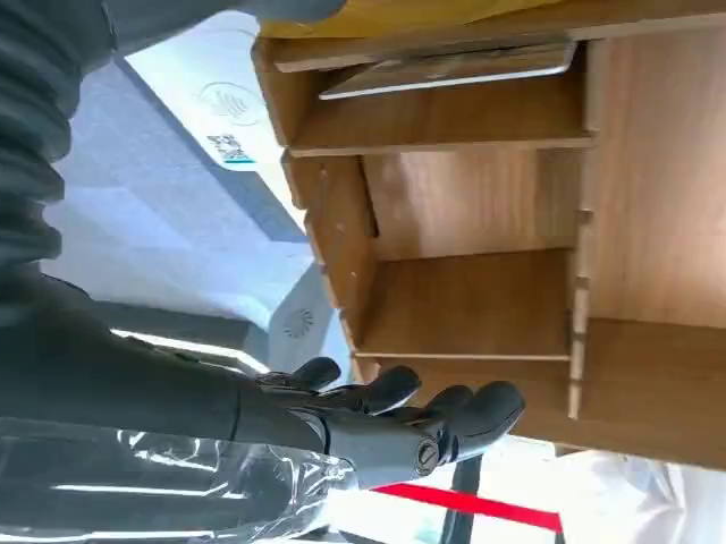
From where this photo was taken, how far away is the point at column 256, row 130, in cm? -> I'd say 25.3 cm.
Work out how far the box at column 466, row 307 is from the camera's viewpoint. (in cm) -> The depth is 21.5 cm.
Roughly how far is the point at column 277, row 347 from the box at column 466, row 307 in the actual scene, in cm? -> 122.2 cm
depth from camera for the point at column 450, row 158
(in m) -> Roughly 0.204 m.
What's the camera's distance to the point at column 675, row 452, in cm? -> Maybe 18.5 cm.
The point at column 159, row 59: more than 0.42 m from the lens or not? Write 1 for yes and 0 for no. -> 0
